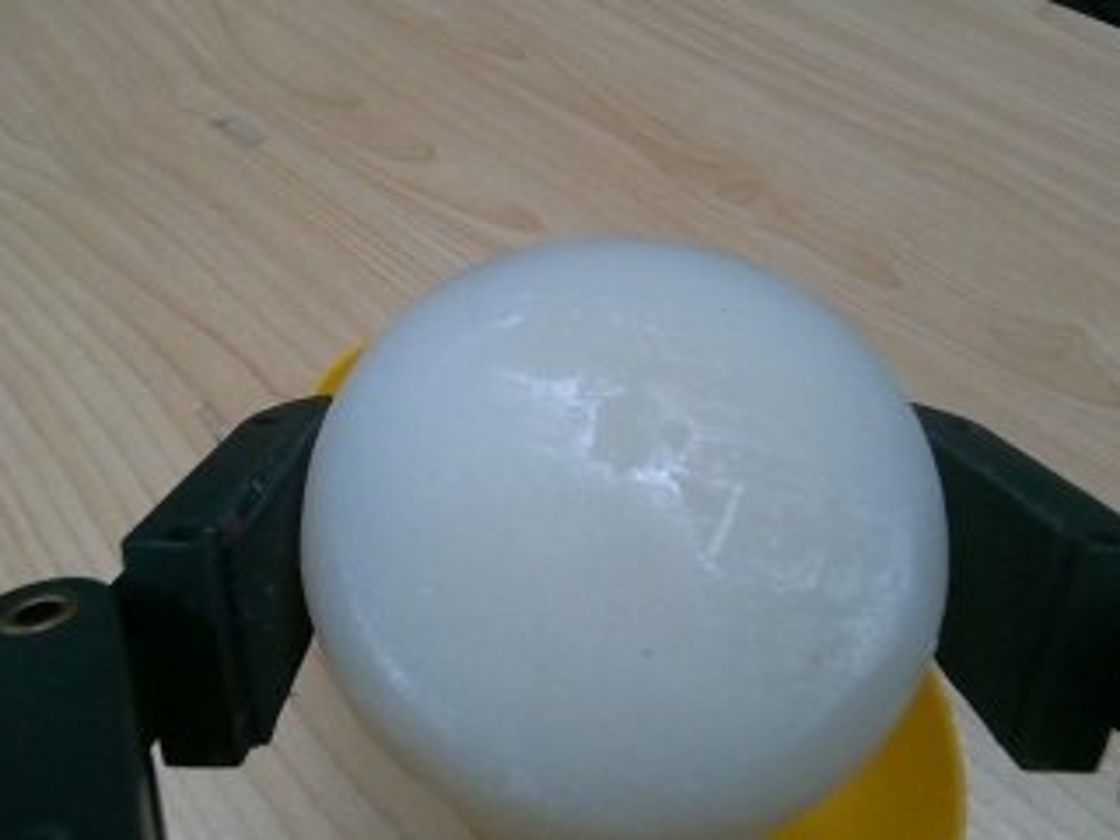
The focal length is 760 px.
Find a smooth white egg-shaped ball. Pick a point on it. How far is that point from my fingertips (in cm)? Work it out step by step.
Where the fingertips would meet: pixel (597, 463), depth ≈ 11.2 cm
Smooth white egg-shaped ball: pixel (624, 519), depth ≈ 6.9 cm
Ahead = object depth - fingertip depth = 6.9 - 11.2 = -4.3 cm
Right of the fingertips ≈ -0.1 cm
Down from the fingertips ≈ 0.3 cm
Straight-line distance = √(ahead² + right² + down²) = √((-4.3)² + (-0.1)² + 0.3²) = 4.3 cm
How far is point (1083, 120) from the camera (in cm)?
27.1
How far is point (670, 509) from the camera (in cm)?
6.9
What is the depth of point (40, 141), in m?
0.27
